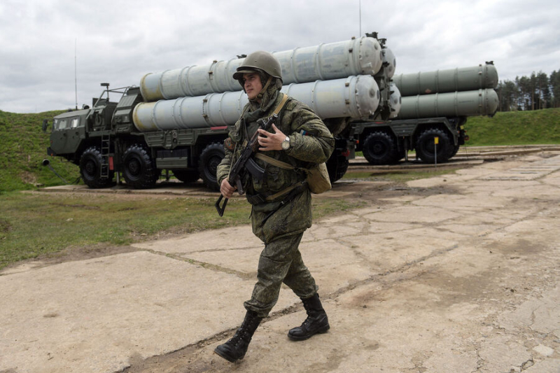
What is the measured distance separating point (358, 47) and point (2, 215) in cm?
756

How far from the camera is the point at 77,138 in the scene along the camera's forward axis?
1459 centimetres

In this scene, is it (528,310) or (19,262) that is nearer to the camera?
(528,310)

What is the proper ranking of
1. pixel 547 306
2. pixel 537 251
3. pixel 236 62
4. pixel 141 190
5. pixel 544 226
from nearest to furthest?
pixel 547 306
pixel 537 251
pixel 544 226
pixel 236 62
pixel 141 190

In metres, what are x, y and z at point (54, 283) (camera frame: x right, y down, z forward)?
(-1.94, 0.83, 3.97)

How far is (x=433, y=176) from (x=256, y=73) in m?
10.4

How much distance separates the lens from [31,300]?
3.51 m

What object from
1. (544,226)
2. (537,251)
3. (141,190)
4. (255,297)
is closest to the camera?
(255,297)

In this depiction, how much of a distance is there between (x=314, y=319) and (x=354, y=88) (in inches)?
269

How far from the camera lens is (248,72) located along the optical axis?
275 cm

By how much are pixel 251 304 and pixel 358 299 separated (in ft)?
3.71

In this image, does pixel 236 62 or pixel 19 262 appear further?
pixel 236 62

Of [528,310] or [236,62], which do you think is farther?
[236,62]

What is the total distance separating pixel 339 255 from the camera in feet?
15.2

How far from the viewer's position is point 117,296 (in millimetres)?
3596

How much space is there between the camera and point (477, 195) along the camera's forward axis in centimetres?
848

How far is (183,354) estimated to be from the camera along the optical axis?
2.62m

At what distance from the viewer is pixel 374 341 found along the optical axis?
270cm

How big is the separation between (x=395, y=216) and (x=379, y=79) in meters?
4.72

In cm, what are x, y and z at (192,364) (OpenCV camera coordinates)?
(-47, 96, 250)

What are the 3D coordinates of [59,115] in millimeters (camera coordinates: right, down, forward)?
(-7347, -2359, 15406)

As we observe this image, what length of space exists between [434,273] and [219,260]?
203 centimetres

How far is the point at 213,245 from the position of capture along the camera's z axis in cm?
534
